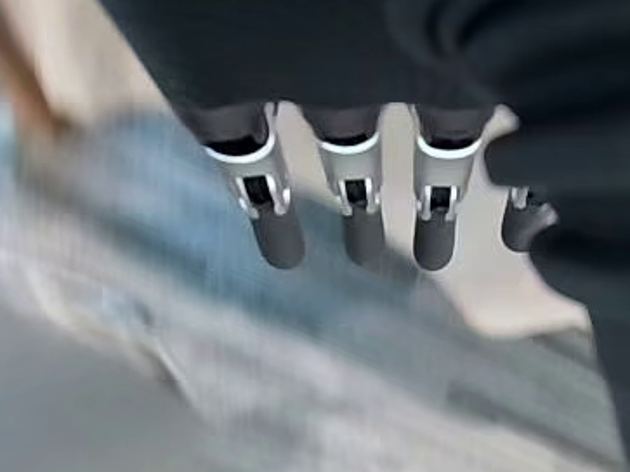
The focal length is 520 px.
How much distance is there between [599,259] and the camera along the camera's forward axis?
0.06 m

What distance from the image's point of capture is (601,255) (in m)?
0.06

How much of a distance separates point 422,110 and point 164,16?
0.208 feet

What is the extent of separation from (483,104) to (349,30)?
2.4 cm

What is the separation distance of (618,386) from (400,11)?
55 millimetres

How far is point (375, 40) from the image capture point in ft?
0.25

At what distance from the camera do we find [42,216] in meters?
0.60

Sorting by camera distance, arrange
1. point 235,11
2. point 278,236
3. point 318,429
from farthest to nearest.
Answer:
point 318,429 > point 278,236 > point 235,11

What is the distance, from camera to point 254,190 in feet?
0.48

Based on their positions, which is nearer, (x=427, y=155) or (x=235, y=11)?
(x=235, y=11)

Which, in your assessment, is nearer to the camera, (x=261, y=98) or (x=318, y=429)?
(x=261, y=98)

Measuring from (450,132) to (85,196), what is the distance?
0.56 metres

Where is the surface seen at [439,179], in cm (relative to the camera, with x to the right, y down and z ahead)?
(3.6, -1.6, 14.9)

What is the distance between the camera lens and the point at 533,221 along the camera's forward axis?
0.491 feet

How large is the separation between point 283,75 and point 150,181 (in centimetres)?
57.4

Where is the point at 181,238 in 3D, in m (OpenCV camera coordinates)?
(-0.147, 0.006, 0.628)

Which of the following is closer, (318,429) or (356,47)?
(356,47)

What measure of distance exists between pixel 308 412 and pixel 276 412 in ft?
0.12

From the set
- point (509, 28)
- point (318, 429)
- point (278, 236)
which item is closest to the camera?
point (509, 28)

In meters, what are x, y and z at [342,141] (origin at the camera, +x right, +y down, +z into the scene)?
(0.008, -0.024, 0.142)

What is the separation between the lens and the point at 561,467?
69.7 centimetres

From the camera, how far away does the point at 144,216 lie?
624 mm

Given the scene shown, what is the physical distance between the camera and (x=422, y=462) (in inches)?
25.35
